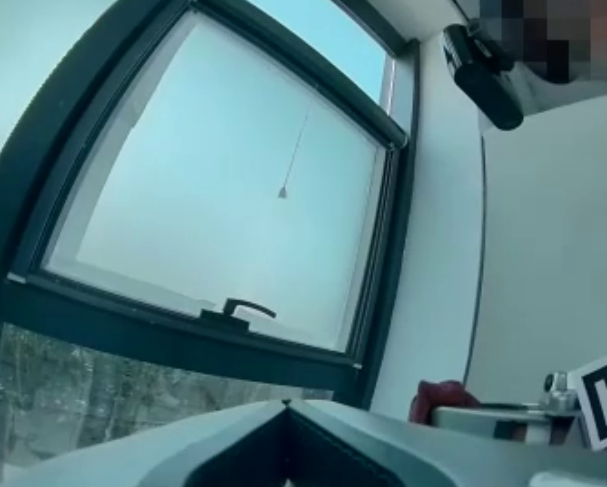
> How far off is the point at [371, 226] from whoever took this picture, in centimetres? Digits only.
75
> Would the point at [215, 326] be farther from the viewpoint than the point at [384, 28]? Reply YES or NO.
NO.
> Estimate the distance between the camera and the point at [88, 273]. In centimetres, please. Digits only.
37
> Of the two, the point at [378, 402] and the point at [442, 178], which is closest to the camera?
point at [378, 402]
